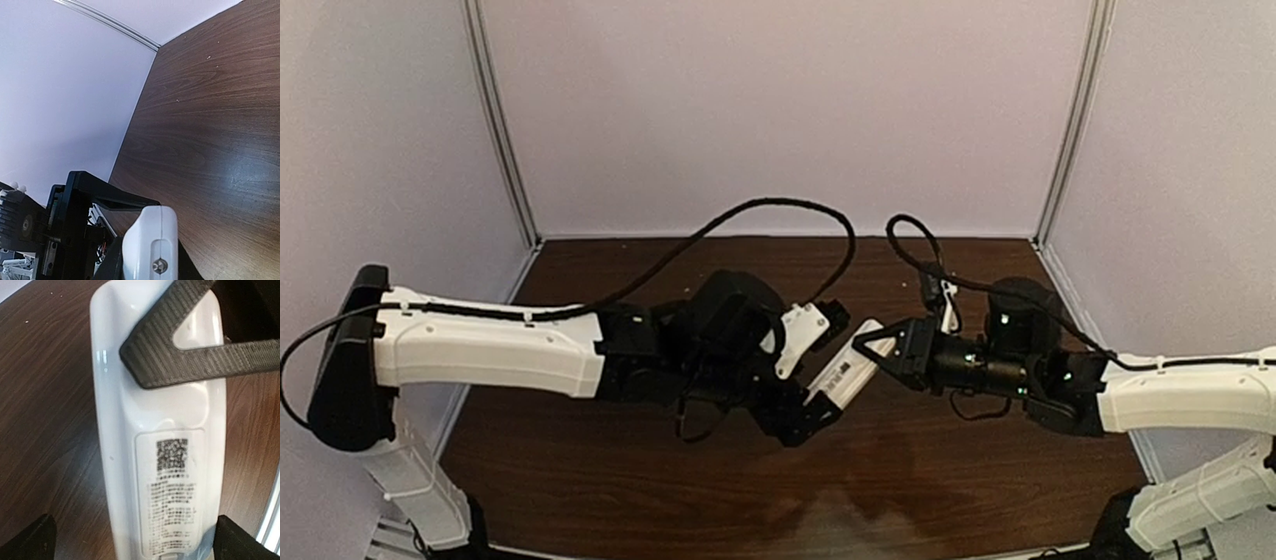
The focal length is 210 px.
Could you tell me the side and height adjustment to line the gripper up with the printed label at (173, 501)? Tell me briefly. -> Approximately 1.4 centimeters to the right and 2.9 centimeters up.
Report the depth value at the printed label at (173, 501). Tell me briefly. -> Somewhere near 7.3 centimeters.
